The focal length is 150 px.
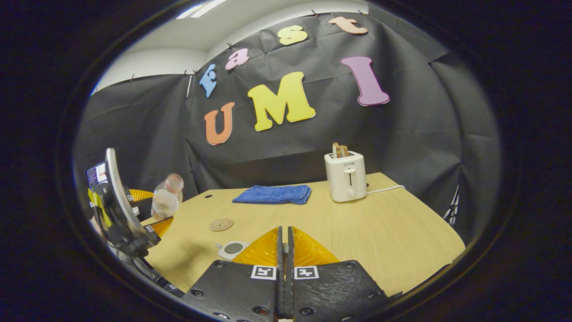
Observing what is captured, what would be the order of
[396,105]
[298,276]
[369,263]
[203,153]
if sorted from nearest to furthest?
[298,276] → [369,263] → [396,105] → [203,153]

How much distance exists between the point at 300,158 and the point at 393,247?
66.0cm

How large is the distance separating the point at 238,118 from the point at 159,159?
91.2 cm

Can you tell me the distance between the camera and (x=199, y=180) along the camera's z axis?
128.8cm

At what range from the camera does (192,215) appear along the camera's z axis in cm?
58.0

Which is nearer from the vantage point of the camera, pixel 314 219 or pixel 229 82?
pixel 314 219

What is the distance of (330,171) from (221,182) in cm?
92.2

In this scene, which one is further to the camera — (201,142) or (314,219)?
(201,142)

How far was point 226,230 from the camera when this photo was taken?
42.6 centimetres

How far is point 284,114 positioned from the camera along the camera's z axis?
754 mm

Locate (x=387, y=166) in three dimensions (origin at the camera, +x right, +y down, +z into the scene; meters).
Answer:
(0.539, -0.051, 0.629)

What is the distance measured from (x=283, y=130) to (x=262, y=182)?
39.4 cm

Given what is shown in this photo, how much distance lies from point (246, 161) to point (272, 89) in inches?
21.52

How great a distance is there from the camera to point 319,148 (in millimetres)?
728

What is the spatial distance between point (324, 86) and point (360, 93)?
0.189 meters

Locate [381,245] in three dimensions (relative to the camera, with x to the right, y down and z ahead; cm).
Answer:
(20.6, 16.8, 22.4)

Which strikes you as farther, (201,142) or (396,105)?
(201,142)

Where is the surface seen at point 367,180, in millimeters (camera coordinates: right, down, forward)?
(410, 29, 636)

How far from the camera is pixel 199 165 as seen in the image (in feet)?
4.000

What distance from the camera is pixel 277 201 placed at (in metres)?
0.588

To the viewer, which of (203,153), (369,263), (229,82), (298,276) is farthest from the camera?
(203,153)

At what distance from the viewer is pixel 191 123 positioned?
1186mm

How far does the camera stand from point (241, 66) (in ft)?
2.654
